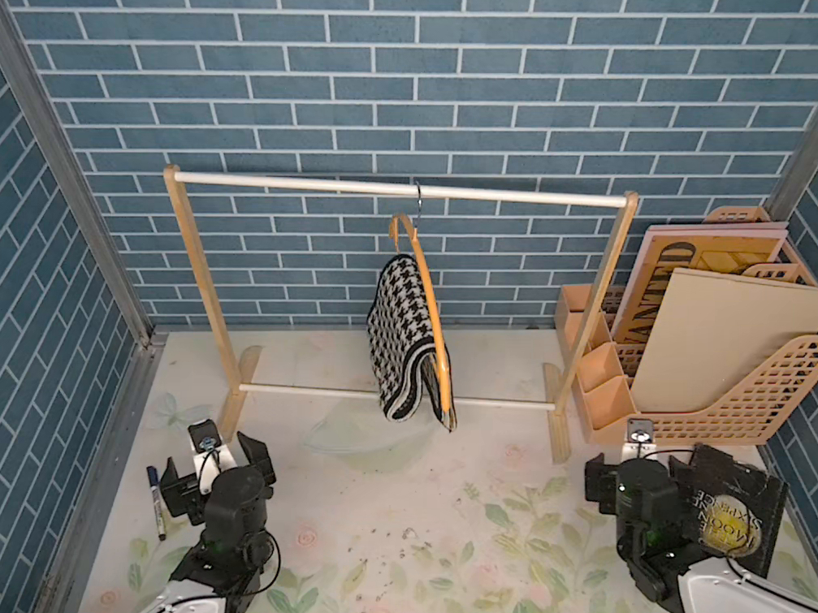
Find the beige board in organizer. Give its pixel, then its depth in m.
(716, 323), 0.928 m
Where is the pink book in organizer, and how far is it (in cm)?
(664, 249), 97.3 cm
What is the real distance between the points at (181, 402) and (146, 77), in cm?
53.9
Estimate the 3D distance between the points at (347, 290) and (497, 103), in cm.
45.6
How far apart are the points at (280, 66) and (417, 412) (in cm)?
54.7
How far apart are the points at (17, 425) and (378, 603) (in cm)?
58.8
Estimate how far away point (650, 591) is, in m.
0.66
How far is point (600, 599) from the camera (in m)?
0.88
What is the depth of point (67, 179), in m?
0.98
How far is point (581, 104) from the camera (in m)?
0.91
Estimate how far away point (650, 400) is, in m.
1.01
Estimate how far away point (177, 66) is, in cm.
86.8
